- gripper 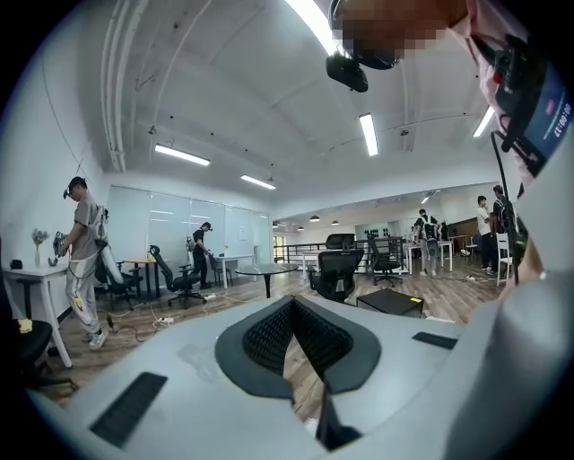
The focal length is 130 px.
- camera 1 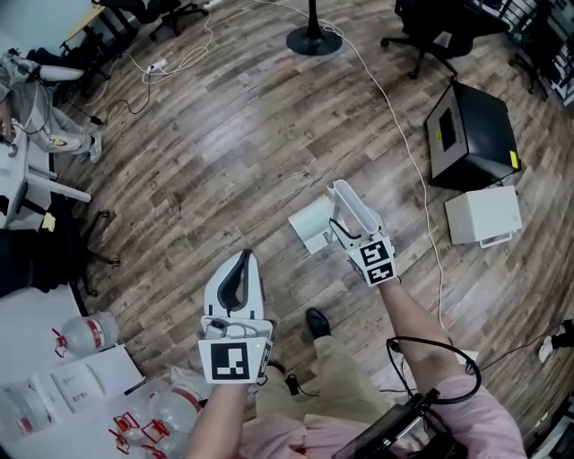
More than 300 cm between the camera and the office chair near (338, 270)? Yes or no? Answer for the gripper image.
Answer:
no
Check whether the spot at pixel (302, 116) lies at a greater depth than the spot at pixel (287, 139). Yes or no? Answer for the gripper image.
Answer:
no
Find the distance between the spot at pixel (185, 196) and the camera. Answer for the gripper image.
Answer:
~309 cm
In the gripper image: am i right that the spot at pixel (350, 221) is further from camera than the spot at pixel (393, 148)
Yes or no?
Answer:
yes
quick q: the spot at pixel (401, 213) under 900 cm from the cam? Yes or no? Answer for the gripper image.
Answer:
yes
